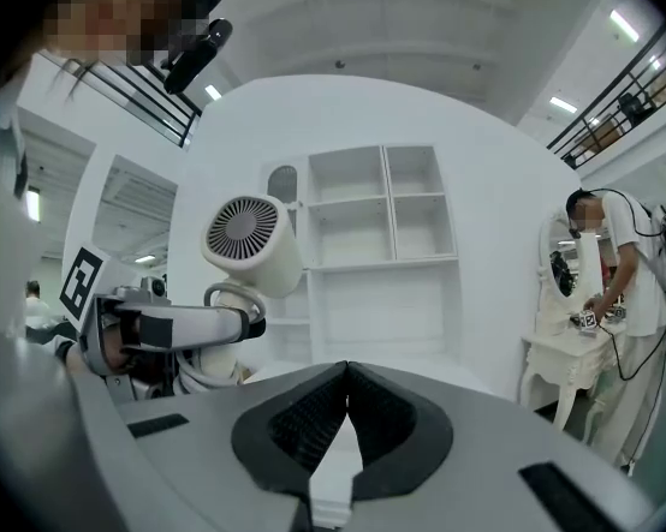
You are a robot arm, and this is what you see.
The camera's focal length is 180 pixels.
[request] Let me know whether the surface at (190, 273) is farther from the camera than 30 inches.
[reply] Yes.
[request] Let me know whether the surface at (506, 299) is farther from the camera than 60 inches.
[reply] No.
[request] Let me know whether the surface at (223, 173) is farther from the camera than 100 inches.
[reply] No.
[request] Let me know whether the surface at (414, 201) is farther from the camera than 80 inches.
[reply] No.
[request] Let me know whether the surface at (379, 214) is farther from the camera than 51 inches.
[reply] No.
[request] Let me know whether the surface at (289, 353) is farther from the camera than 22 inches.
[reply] Yes.
